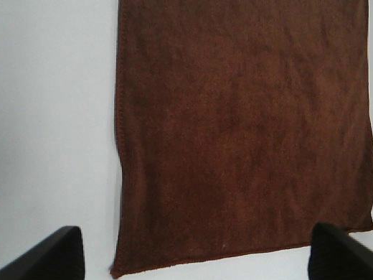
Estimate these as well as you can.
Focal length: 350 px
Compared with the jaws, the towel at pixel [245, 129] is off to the right.
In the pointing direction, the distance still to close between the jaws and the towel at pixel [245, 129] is 7.1 inches.
